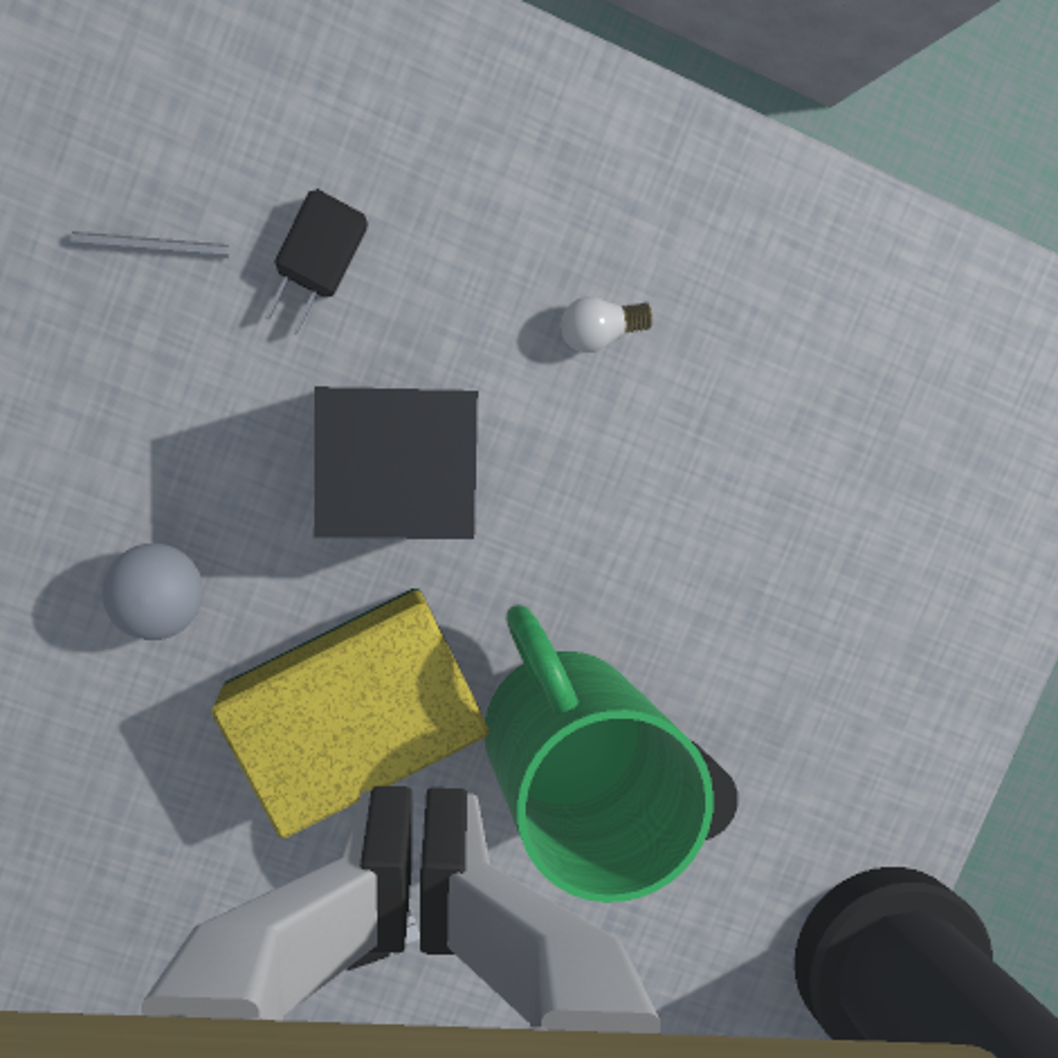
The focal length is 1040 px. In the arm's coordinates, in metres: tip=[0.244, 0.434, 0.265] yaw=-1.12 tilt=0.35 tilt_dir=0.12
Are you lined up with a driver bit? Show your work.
Driver bit: pixel (149, 245)
Going straight down, the gripper lands at: (375, 573)
Offset right in the picture ≈ -0.095 m
Offset up in the picture ≈ 0.134 m
Picture right, in the arm's axes = (cos(yaw), sin(yaw)) = (cos(-1.12), sin(-1.12)) = (0.436, -0.900)
Picture up, in the arm's axes = (-sin(yaw), cos(yaw)) = (0.900, 0.436)
Move = offset right × picture right + offset up × picture up = -0.095 × (0.436, -0.900) + 0.134 × (0.900, 0.436) = (0.079, 0.144) m
Target = tip + move = (0.244, 0.434) + (0.079, 0.144) = (0.323, 0.578) m
Length of the move = √(0.079² + 0.144²) = 0.164 m
Lined up (within 0.02 m)? 0.164 ≥ 0.02, so no
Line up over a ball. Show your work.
Ball: pixel (151, 591)
Going straight down, the gripper lands at: (375, 573)
Offset right in the picture ≈ -0.089 m
Offset up in the picture ≈ -0.002 m
Picture right, in the arm's axes = (cos(yaw), sin(yaw)) = (cos(-1.12), sin(-1.12)) = (0.436, -0.900)
Picture up, in the arm's axes = (-sin(yaw), cos(yaw)) = (0.900, 0.436)
Move = offset right × picture right + offset up × picture up = -0.089 × (0.436, -0.900) + (-0.002) × (0.900, 0.436) = (-0.041, 0.079) m
Target = tip + move = (0.244, 0.434) + (-0.041, 0.079) = (0.203, 0.513) m
Length of the move = √((-0.041)² + 0.079²) = 0.089 m
Lined up before moving (within 0.02 m)? 0.089 ≥ 0.02, so no
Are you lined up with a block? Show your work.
Block: pixel (394, 463)
Going straight down, the gripper lands at: (375, 573)
Offset right in the picture ≈ 0.003 m
Offset up in the picture ≈ 0.051 m
Picture right, in the arm's axes = (cos(yaw), sin(yaw)) = (cos(-1.12), sin(-1.12)) = (0.436, -0.900)
Picture up, in the arm's axes = (-sin(yaw), cos(yaw)) = (0.900, 0.436)
Move = offset right × picture right + offset up × picture up = 0.003 × (0.436, -0.900) + 0.051 × (0.900, 0.436) = (0.047, 0.020) m
Target = tip + move = (0.244, 0.434) + (0.047, 0.020) = (0.291, 0.454) m
Length of the move = √(0.047² + 0.020²) = 0.051 m
Lined up (within 0.02 m)? 0.051 ≥ 0.02, so no
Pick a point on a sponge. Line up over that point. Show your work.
Sponge: pixel (349, 713)
Going straight down, the gripper lands at: (375, 573)
Offset right in the picture ≈ -0.011 m
Offset up in the picture ≈ -0.051 m
Picture right, in the arm's axes = (cos(yaw), sin(yaw)) = (cos(-1.12), sin(-1.12)) = (0.436, -0.900)
Picture up, in the arm's axes = (-sin(yaw), cos(yaw)) = (0.900, 0.436)
Move = offset right × picture right + offset up × picture up = -0.011 × (0.436, -0.900) + (-0.051) × (0.900, 0.436) = (-0.051, -0.012) m
Target = tip + move = (0.244, 0.434) + (-0.051, -0.012) = (0.193, 0.422) m
Length of the move = √((-0.051)² + (-0.012)²) = 0.052 m
Lined up before moving (within 0.02 m)? 0.052 ≥ 0.02, so no
